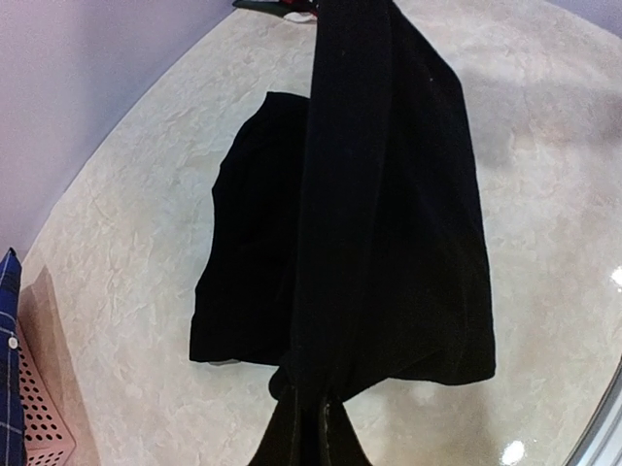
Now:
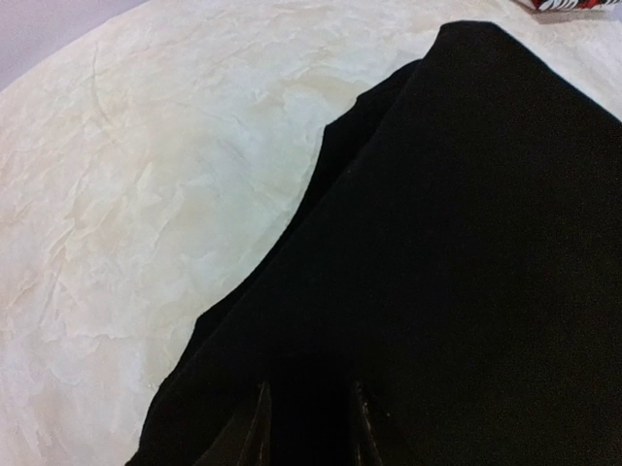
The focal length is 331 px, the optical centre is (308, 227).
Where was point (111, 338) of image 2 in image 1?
[141, 308]
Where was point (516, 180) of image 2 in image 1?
[288, 166]
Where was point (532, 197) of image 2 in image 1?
[299, 170]
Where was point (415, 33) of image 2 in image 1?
[237, 102]
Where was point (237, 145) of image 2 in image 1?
[166, 209]
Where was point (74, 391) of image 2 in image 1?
[132, 339]
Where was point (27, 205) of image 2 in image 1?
[88, 274]
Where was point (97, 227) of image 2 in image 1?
[123, 268]
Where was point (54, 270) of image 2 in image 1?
[111, 294]
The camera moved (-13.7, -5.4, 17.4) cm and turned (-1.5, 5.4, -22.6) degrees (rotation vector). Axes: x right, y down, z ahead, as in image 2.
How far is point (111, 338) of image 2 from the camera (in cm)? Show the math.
In image 1: (141, 308)
Lens distortion: too large to triangulate
Depth ≈ 13.0 cm
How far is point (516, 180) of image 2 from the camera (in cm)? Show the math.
In image 1: (288, 166)
Lens distortion: too large to triangulate
Depth ≈ 15.5 cm
